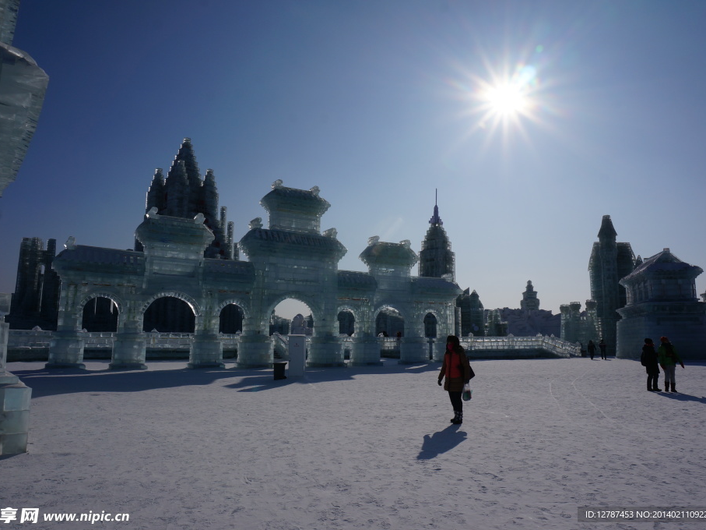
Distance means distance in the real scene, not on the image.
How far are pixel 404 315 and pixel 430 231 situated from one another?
155 ft

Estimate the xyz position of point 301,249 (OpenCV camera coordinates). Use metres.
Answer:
(-2.59, -0.81, 22.88)

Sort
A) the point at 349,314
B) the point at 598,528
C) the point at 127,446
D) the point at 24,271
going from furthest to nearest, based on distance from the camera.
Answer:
the point at 349,314 > the point at 24,271 > the point at 127,446 > the point at 598,528

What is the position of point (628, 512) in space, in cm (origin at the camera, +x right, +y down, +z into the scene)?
(224, 201, 363)

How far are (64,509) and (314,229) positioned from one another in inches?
817

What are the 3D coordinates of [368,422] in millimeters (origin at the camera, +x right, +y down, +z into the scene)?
(265, 2654, 7648)

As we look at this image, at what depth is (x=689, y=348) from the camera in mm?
27167

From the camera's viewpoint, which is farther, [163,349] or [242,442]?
[163,349]

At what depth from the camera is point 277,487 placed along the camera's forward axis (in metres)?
4.31

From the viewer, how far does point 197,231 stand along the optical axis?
2152cm

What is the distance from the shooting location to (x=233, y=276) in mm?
21639

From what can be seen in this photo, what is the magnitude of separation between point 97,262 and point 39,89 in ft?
50.1

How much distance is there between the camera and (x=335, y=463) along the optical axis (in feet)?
16.8

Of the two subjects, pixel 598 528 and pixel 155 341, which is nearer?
pixel 598 528

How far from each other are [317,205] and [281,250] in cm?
330

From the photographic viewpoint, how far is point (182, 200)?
47.6 metres

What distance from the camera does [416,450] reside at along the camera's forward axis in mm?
5709

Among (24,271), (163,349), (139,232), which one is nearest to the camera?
(139,232)

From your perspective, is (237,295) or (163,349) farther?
(163,349)

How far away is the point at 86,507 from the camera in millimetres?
3807

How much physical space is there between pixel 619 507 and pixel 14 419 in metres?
6.57

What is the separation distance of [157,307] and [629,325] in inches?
1654

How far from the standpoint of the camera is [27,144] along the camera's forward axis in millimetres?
7318
